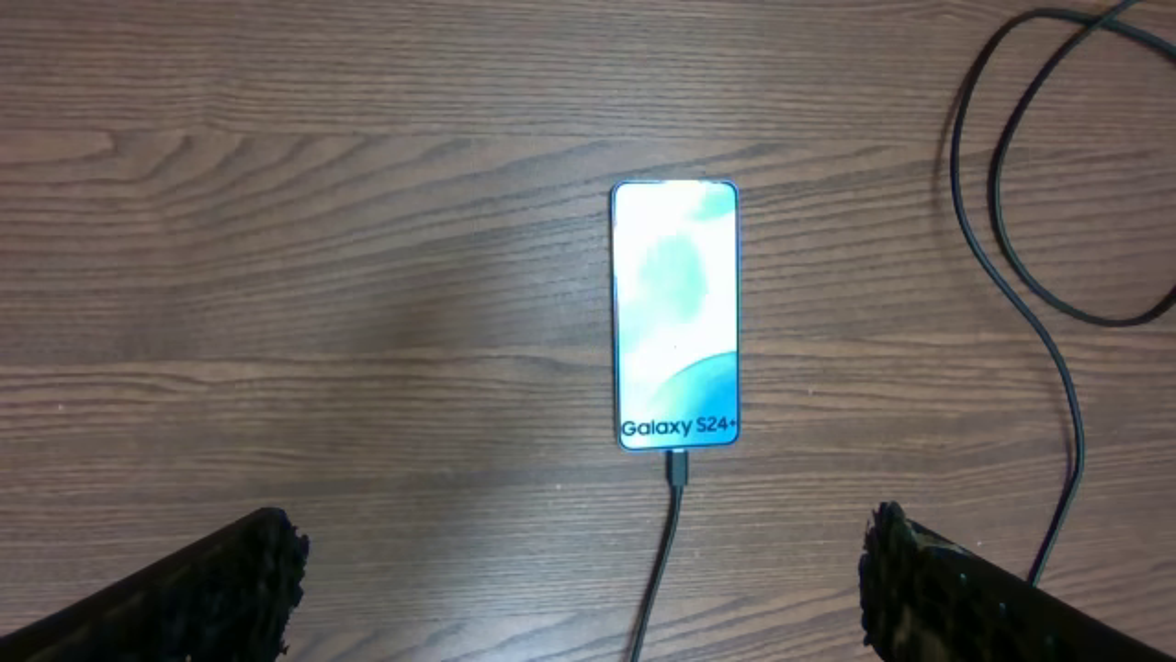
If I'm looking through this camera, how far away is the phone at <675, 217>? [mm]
Roughly 346 millimeters from the viewpoint.
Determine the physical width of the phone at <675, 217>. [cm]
7.4 centimeters
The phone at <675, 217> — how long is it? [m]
I'd guess 0.156 meters.
